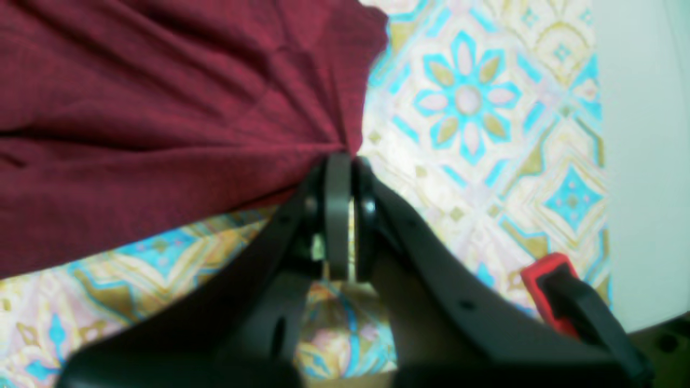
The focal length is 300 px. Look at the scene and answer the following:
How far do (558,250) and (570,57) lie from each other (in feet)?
0.393

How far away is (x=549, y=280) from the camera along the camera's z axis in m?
0.171

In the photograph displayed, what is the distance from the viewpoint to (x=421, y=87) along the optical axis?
173 mm

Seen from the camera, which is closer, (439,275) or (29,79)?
(439,275)

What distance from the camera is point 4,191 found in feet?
0.422

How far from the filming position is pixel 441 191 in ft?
0.574

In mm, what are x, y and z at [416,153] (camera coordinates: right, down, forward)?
(42, -24, 173)

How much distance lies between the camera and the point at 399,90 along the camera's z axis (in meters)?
0.171

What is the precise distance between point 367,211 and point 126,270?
0.147 meters

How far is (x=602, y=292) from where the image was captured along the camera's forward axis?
0.186 m

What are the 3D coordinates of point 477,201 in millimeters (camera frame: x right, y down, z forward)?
(80, 4, 177)

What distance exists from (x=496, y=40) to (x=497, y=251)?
12.7 centimetres

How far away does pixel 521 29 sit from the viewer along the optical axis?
178mm

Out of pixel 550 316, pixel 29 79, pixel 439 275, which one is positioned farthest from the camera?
pixel 550 316

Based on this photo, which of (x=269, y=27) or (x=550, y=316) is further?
(x=550, y=316)

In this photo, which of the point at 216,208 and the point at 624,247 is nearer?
the point at 216,208

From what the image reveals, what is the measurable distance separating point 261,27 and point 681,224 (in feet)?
0.940

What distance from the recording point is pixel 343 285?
6.73 inches

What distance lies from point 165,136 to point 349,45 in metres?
0.098

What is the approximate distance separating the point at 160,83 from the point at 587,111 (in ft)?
0.803

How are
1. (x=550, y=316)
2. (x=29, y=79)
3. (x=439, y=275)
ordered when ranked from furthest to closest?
1. (x=550, y=316)
2. (x=29, y=79)
3. (x=439, y=275)

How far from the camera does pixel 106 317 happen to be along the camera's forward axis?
0.158m

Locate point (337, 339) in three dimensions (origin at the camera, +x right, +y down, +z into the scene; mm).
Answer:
(-4, 84, 171)
